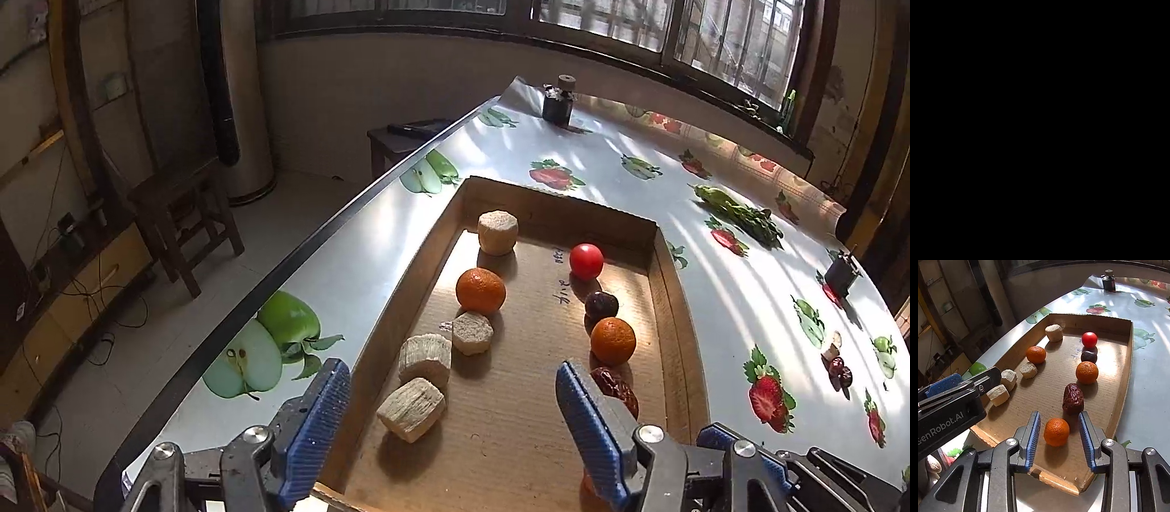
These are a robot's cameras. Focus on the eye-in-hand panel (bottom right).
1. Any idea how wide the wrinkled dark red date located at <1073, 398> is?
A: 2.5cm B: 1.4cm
A: 2.5cm
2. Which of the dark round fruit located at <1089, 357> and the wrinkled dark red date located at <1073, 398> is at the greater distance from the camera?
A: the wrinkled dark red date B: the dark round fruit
B: the dark round fruit
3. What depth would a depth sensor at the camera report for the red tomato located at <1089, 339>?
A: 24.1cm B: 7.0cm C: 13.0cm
A: 24.1cm
